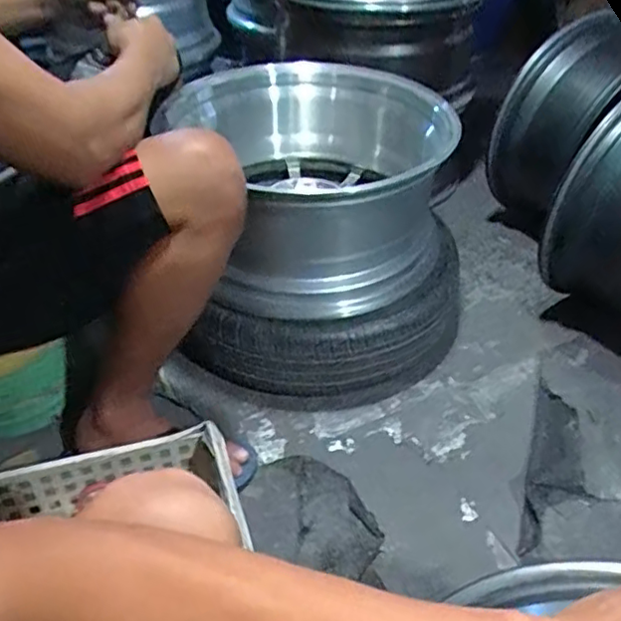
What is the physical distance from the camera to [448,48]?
1316 millimetres

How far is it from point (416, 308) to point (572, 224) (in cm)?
29.9

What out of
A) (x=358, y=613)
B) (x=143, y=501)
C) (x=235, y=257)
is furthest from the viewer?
(x=235, y=257)

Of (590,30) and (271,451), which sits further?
(590,30)

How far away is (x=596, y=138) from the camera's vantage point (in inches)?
36.68

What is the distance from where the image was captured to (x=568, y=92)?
1148 mm

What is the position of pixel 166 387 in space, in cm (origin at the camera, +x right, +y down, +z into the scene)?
(-24.5, 13.1, 104.8)

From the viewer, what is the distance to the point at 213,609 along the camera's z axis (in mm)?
257

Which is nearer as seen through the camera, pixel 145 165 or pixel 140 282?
pixel 145 165

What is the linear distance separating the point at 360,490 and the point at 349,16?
3.115ft

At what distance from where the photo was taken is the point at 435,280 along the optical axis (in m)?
1.035

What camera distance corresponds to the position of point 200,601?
25.8 centimetres

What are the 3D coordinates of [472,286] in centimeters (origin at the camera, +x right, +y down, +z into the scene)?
(32.7, -4.9, 124.5)

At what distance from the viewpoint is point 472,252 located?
1.328m

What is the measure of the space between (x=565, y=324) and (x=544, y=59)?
49.1cm

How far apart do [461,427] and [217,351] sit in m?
0.410

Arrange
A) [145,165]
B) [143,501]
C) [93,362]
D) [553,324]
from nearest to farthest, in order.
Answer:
[143,501] → [145,165] → [93,362] → [553,324]

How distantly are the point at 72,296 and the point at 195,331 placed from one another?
0.215m

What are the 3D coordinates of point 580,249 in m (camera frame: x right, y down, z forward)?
(0.453, -0.103, 1.032)

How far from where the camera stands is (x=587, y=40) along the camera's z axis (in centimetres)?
109.0

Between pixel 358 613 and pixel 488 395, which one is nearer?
pixel 358 613

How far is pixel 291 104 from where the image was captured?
1.071m

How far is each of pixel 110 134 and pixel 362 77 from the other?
51.6 cm
